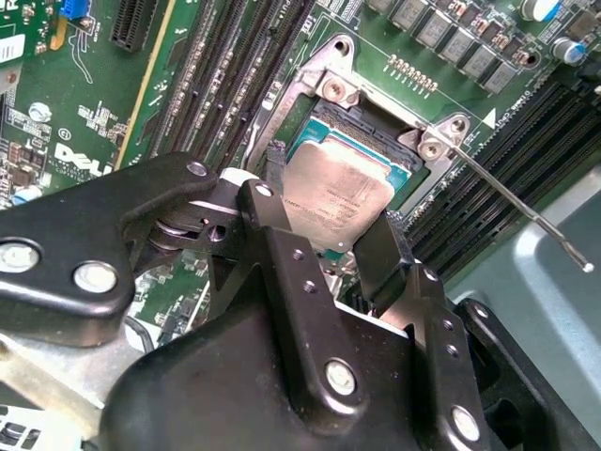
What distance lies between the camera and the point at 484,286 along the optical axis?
18.5 centimetres

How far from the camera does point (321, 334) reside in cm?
6.8

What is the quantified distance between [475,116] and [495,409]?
0.347 feet

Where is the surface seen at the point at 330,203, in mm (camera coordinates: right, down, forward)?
(12, -8, 146)

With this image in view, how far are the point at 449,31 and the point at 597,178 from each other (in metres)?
0.095

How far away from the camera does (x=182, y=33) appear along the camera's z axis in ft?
0.399

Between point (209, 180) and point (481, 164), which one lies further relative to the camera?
point (481, 164)

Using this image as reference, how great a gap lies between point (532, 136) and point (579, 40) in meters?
0.036

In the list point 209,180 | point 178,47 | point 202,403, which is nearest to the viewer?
point 202,403

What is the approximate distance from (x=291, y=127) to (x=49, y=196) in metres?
0.098

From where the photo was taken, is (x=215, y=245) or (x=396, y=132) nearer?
(x=215, y=245)

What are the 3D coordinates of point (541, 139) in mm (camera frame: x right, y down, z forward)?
(98, -34, 149)

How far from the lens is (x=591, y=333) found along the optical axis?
0.442ft

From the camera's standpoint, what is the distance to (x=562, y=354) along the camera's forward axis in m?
0.139

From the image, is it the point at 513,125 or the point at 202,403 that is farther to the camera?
the point at 513,125

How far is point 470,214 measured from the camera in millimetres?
172

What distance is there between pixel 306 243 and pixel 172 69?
0.282ft

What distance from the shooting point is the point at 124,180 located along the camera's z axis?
0.085 meters

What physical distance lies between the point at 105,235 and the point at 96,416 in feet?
0.100

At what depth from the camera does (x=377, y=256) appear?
0.140 metres

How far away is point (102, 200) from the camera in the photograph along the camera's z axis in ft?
0.250

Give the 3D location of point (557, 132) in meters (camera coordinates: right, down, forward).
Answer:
(0.104, -0.037, 0.148)

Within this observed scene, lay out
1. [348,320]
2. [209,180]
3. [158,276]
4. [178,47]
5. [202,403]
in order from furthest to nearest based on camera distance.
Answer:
[158,276]
[178,47]
[209,180]
[348,320]
[202,403]
